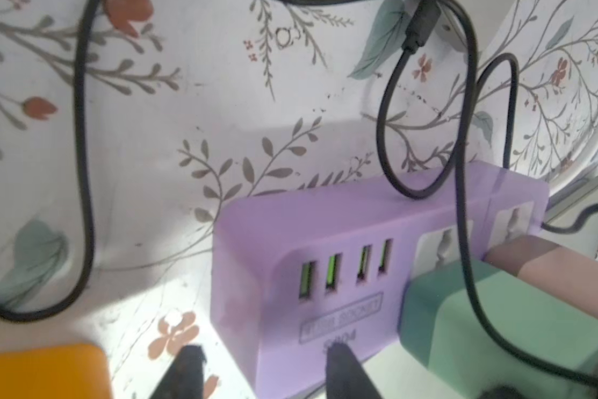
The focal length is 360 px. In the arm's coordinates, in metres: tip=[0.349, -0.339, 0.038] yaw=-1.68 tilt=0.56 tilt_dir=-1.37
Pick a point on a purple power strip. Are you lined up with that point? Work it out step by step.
Purple power strip: pixel (278, 312)
Spot straight below the gripper: (264, 348)
Gap right in the picture: about 0.005 m
Gap up in the picture: about 0.009 m
Picture right, in the arm's axes = (cos(yaw), sin(yaw)) = (cos(-1.68), sin(-1.68)) = (-0.109, -0.994)
Picture up, in the arm's axes = (-sin(yaw), cos(yaw)) = (0.994, -0.109)
Move = gap right * picture right + gap up * picture up = 0.005 * (-0.109, -0.994) + 0.009 * (0.994, -0.109) = (0.008, -0.006) m
Target = tip + move = (0.349, -0.339) + (0.008, -0.006) = (0.357, -0.345) m
Distance to move = sqrt(0.008^2 + (-0.006)^2) = 0.010 m
Lined up (within 0.02 m)? 0.010 < 0.02, so yes
